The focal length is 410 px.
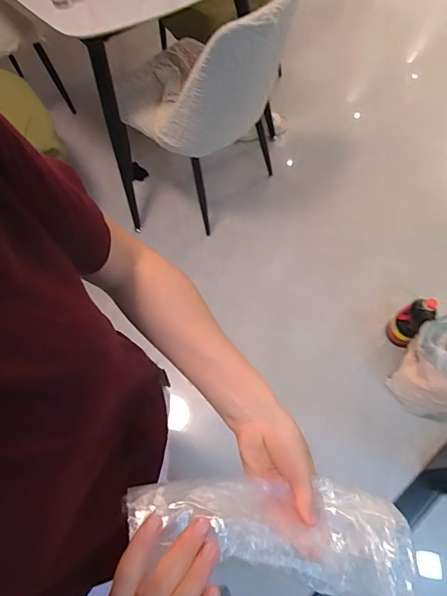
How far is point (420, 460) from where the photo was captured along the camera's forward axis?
1.336 m

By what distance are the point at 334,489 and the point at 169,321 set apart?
0.779ft

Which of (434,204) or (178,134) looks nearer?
(178,134)

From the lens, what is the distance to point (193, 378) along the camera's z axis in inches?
16.61

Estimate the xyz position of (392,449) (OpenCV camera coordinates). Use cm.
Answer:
(57.1, 50.8, 139.2)

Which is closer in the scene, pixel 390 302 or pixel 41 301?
pixel 41 301

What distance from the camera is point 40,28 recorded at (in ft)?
5.285

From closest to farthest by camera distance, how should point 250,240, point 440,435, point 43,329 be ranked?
point 43,329 → point 440,435 → point 250,240

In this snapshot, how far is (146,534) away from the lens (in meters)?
0.304

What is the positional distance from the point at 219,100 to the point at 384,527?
3.535ft

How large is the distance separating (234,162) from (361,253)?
2.481ft

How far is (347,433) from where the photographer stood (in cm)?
146.8

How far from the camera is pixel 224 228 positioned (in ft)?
5.779

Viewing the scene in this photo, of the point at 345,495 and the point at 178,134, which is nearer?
the point at 345,495

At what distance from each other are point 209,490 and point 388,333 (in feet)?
4.344

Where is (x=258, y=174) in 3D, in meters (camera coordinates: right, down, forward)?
(0.168, -0.586, 1.919)

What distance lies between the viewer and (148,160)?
196.3cm

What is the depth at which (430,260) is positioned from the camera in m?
1.637

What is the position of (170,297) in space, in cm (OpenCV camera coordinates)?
(-5.3, -0.1, 41.9)

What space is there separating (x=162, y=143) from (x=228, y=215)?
0.535 meters

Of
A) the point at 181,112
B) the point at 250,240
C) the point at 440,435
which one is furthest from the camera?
the point at 250,240

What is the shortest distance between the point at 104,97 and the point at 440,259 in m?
1.386

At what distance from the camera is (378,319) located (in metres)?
1.565
